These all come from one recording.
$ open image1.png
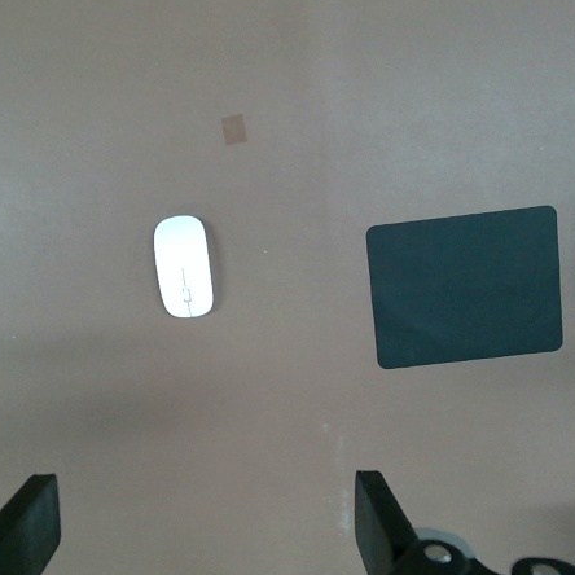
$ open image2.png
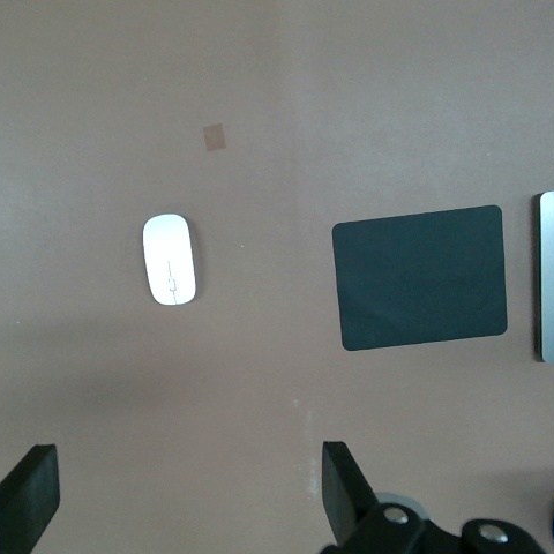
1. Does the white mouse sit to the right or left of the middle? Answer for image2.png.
left
